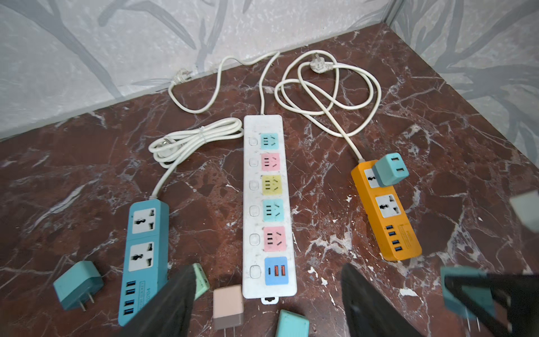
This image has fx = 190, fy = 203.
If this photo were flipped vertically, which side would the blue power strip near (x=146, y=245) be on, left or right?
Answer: Left
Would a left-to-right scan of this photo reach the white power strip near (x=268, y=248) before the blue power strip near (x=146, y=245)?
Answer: No
